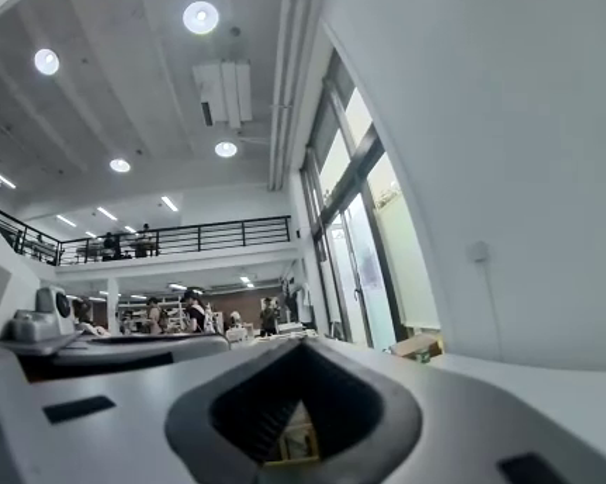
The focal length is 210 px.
the depth at the point at [395, 156]? Report lengths in meters. A rough figure will do. Digits only. 1.3
hey which is further back, the point at [356, 147] or the point at [303, 123] point at [303, 123]
In this image, is the point at [439, 190] over 2 metres away from the camera? Reply YES or NO. NO
Which object has the greater depth, the point at [402, 306] or the point at [187, 69]? point at [187, 69]
From the camera's point of view, is the point at [405, 324] more than 5 metres away? Reply YES or NO. NO
